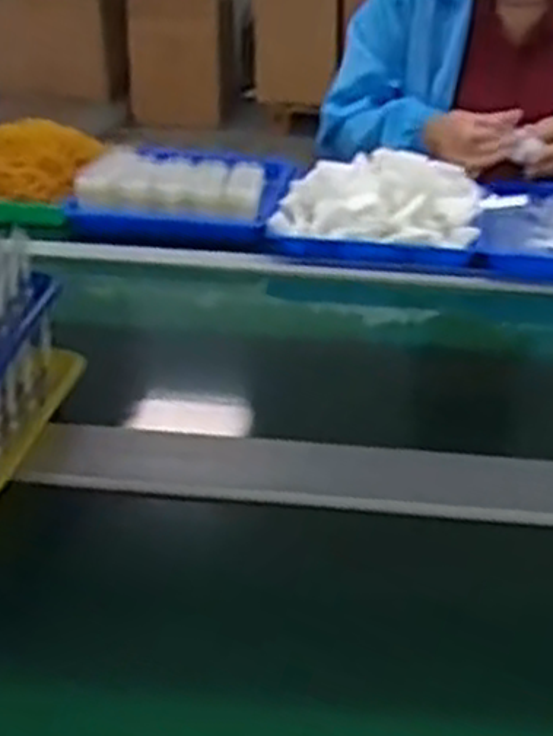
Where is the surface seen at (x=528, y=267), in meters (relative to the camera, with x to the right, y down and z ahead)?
(0.273, -0.106, 1.167)

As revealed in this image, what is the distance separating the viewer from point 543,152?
55.47 inches

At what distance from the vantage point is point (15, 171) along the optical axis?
4.383 ft

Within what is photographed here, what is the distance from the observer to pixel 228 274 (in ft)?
4.053

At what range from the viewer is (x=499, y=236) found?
1.193 metres

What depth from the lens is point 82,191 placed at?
4.170 ft

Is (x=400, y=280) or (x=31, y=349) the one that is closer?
(x=31, y=349)

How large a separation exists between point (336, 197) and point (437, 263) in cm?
14.1

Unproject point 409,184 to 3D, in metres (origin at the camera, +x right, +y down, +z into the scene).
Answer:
(0.150, -0.202, 1.234)

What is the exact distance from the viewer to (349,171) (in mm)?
1289

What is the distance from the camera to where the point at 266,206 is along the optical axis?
1.260 metres

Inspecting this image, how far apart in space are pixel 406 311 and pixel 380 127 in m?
0.344

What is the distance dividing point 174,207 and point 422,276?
293mm

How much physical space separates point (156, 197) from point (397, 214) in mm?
275

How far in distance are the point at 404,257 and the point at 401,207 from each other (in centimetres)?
6.2

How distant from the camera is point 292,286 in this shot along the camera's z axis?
49.47 inches

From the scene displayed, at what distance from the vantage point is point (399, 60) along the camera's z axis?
1555 mm

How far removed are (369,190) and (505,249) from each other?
0.593 ft

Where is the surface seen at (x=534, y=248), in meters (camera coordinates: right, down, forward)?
(0.278, -0.125, 1.163)
